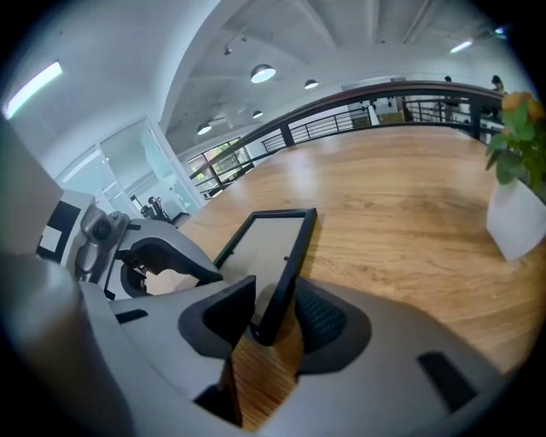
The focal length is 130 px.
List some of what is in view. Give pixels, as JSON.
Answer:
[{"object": "white pot", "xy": [514, 217]}]

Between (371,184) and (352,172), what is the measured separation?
6.2cm

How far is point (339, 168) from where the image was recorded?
0.261m

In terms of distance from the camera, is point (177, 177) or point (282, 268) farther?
point (177, 177)

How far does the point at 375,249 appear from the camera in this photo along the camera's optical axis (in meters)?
0.100

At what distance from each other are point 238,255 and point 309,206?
124mm

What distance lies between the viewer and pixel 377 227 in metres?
0.116

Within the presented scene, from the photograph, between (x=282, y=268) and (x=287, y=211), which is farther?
(x=287, y=211)

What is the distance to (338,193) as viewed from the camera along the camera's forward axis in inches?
7.55

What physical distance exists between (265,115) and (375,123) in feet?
15.037

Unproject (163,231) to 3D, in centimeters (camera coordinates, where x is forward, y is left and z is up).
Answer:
(10.9, 11.5, -1.8)

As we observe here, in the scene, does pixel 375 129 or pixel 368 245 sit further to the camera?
pixel 375 129

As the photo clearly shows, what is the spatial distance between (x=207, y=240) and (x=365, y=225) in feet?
0.872

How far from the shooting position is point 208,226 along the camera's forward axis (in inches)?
11.49

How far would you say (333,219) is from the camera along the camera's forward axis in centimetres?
15.3

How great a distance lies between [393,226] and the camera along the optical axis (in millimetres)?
106

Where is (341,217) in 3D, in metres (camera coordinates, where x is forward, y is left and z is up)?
(0.150, -0.084, -0.003)

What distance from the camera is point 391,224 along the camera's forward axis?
110mm
